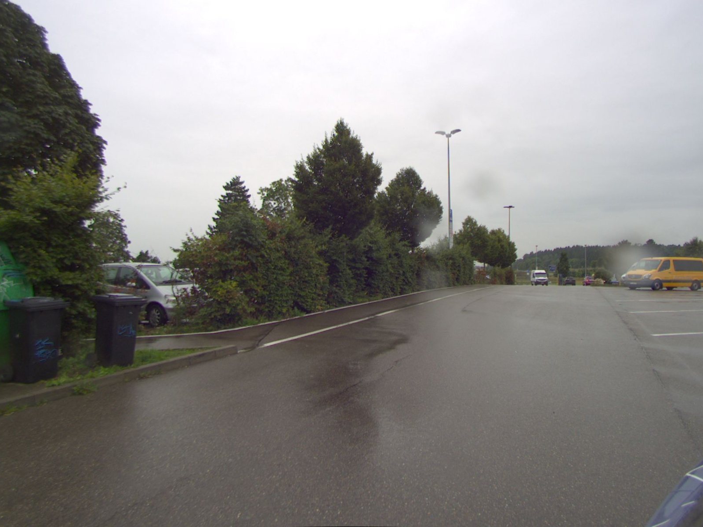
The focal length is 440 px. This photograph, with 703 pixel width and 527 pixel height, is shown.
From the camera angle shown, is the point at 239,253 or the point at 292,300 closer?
the point at 239,253

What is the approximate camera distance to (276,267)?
37.3 feet

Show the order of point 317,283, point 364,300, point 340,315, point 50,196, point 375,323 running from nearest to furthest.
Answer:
point 50,196 → point 375,323 → point 340,315 → point 317,283 → point 364,300

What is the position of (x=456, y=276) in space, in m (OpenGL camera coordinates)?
(6.76, -0.80, -28.18)

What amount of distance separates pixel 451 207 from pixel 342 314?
2020 cm

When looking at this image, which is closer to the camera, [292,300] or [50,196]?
[50,196]

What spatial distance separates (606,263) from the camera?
2021 inches

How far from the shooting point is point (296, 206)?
1599 centimetres

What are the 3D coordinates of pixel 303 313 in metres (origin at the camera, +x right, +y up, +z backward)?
(-1.33, -1.34, -12.16)

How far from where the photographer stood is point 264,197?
204 ft

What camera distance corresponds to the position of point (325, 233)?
573 inches

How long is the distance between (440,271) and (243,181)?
40.1 meters

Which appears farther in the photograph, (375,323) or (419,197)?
(419,197)

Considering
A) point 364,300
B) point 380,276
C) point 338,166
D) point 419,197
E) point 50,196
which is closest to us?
point 50,196

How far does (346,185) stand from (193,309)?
6.73 metres

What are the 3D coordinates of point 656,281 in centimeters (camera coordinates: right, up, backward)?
(2048, -117, -2939)

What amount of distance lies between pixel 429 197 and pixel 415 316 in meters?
11.8

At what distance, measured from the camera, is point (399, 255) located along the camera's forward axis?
65.7ft

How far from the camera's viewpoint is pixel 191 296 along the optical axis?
10230mm

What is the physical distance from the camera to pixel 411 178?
76.3 feet

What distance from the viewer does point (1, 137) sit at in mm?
8133

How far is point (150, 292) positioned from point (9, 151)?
4.01 metres

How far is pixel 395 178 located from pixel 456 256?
27.1ft
